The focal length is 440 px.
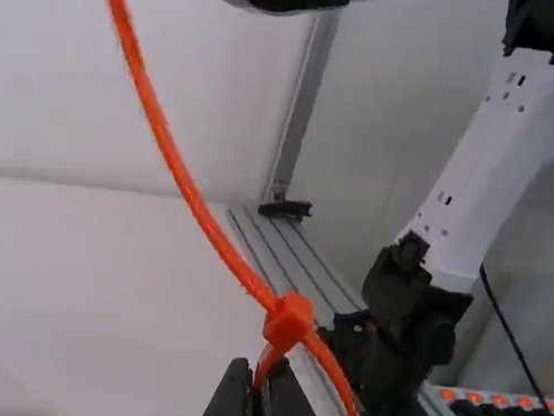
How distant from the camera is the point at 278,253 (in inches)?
28.21

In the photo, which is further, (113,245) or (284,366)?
(113,245)

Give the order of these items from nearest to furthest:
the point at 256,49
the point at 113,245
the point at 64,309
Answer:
the point at 64,309 < the point at 113,245 < the point at 256,49

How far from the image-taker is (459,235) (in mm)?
363

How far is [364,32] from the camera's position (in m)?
0.86

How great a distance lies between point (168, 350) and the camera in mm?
478

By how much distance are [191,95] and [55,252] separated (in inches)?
14.98

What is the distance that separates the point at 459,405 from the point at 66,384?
463 mm

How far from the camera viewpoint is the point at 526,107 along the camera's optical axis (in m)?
0.34

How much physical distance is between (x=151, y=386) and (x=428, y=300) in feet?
0.91

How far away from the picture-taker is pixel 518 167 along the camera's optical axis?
0.35 metres

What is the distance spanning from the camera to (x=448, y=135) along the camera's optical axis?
1.02 metres

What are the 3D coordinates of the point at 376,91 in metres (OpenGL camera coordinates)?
(0.206, 0.242, -0.920)

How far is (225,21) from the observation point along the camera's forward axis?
77.6cm

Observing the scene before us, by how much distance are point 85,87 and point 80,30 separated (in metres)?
0.09

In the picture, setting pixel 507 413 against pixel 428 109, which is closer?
pixel 507 413

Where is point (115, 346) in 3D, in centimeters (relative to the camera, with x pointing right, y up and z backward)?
(-17.6, -15.0, -46.1)

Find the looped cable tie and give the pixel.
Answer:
(289, 321)
